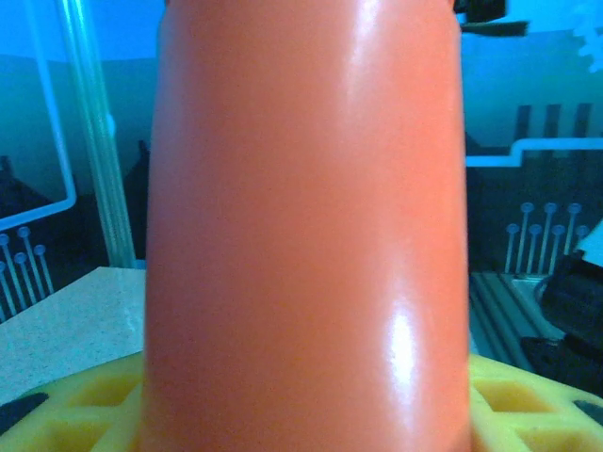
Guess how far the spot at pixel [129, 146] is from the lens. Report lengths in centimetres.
73.9 centimetres.

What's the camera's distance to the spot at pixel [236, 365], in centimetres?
4.8 centimetres.

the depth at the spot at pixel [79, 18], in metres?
0.665 metres.

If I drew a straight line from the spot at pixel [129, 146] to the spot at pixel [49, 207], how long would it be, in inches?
7.4 inches.

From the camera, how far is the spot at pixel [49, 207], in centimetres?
64.9 centimetres.

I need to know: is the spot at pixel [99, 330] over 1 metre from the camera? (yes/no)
No.

